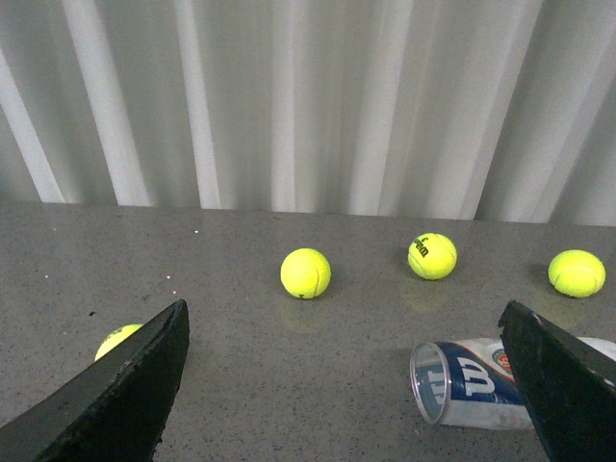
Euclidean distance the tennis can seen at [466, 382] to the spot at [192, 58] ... 22.1 in
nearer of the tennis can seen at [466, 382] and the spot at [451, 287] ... The tennis can seen at [466, 382]
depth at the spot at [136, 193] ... 28.5 in
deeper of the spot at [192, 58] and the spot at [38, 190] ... The spot at [38, 190]
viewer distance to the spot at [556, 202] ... 28.8 in
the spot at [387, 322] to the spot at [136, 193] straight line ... 20.6 in
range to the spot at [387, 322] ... 19.4 in
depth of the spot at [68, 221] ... 26.5 in
